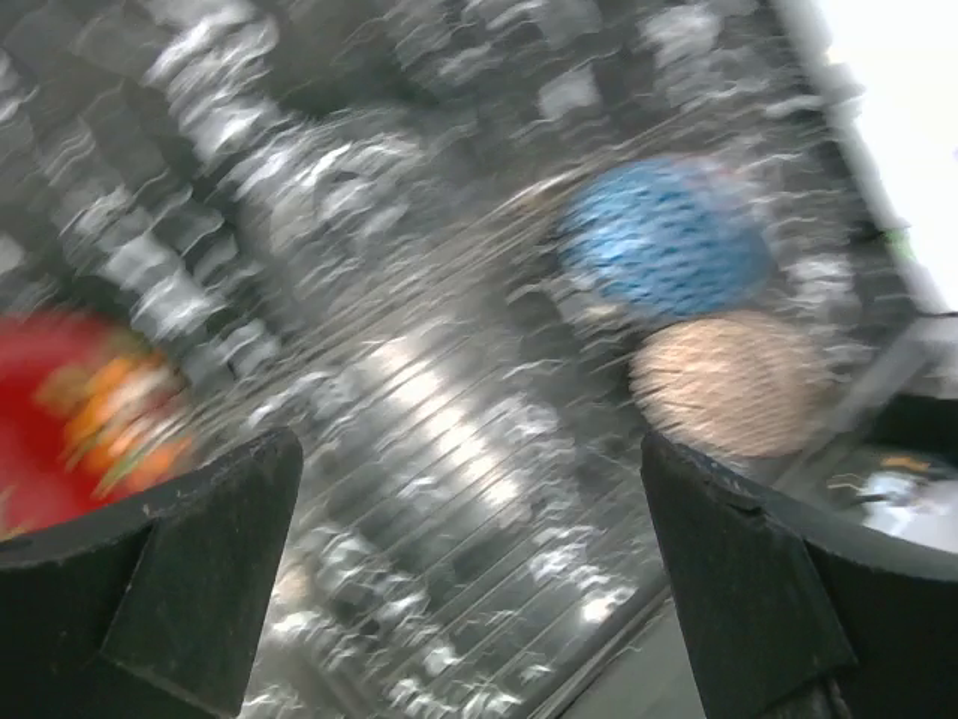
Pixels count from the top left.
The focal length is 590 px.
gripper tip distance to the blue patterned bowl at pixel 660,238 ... 11.5 in
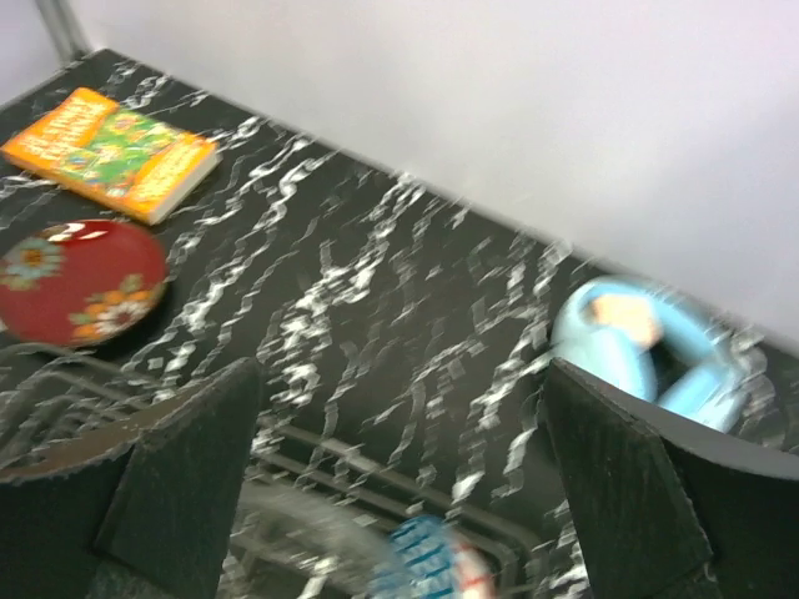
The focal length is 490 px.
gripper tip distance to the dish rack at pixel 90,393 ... 16.5 in
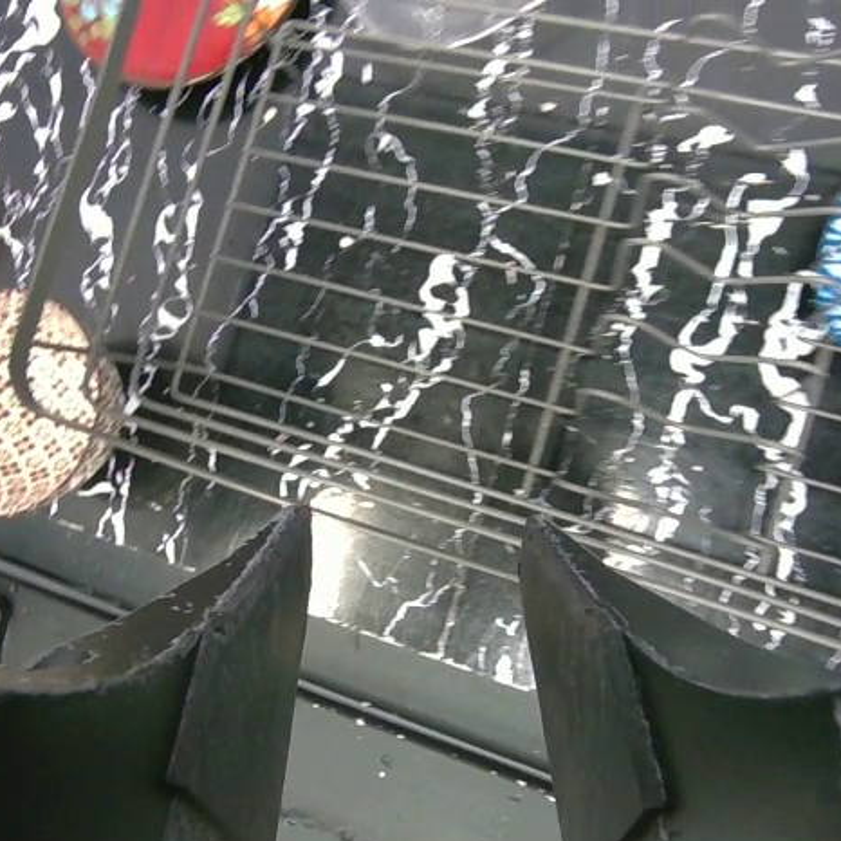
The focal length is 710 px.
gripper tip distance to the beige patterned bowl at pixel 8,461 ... 12.9 in
